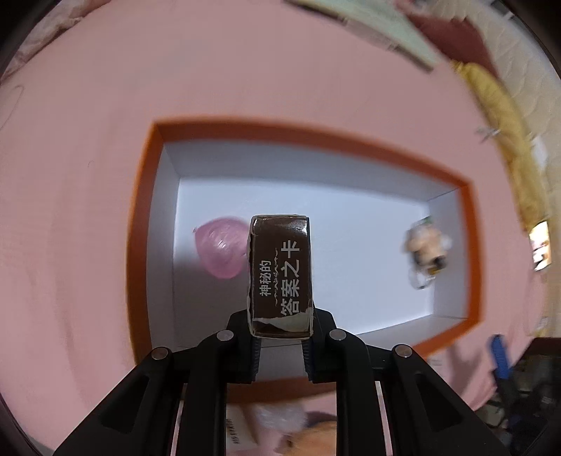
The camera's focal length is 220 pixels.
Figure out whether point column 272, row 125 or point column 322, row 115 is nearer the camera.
Point column 272, row 125.
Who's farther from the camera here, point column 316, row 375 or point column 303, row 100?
Point column 303, row 100.
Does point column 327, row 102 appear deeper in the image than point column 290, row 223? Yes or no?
Yes.
